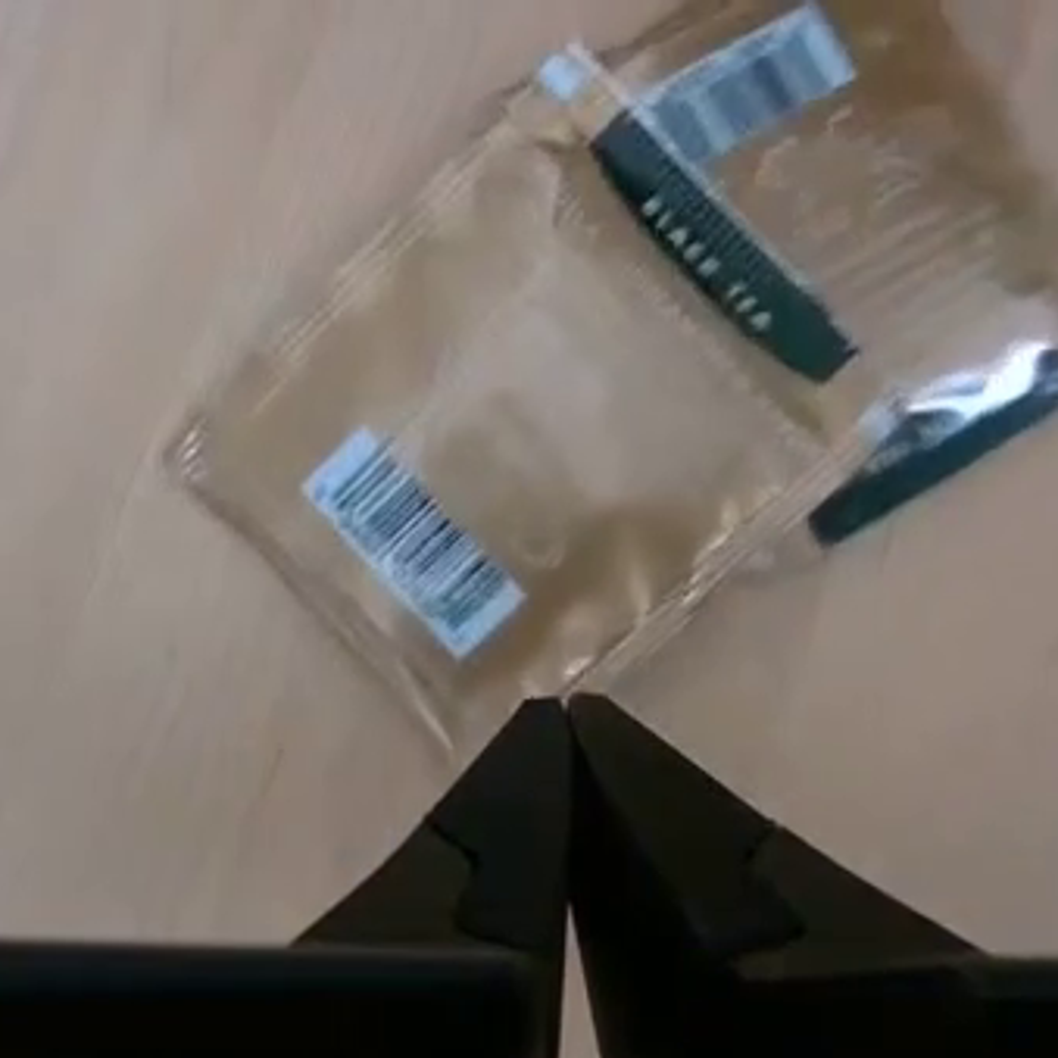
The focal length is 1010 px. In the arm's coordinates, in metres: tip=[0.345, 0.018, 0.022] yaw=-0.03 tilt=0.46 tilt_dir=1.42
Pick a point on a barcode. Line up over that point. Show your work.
Barcode: at (422, 557)
Where the gripper would land: (506, 734)
Gap right in the picture ≈ -0.012 m
Gap up in the picture ≈ 0.024 m
Picture right, in the arm's axes = (cos(yaw), sin(yaw)) = (cos(-0.03), sin(-0.03)) = (1.000, -0.030)
Picture up, in the arm's axes = (-sin(yaw), cos(yaw)) = (0.030, 1.000)
Move = gap right × picture right + gap up × picture up = -0.012 × (1.000, -0.030) + 0.024 × (0.030, 1.000) = (-0.011, 0.024) m
Target = tip + move = (0.345, 0.018) + (-0.011, 0.024) = (0.334, 0.042) m
Length of the move = √((-0.011)² + 0.024²) = 0.026 m
Lined up before the move (within 0.02 m)? 0.026 ≥ 0.02, so no
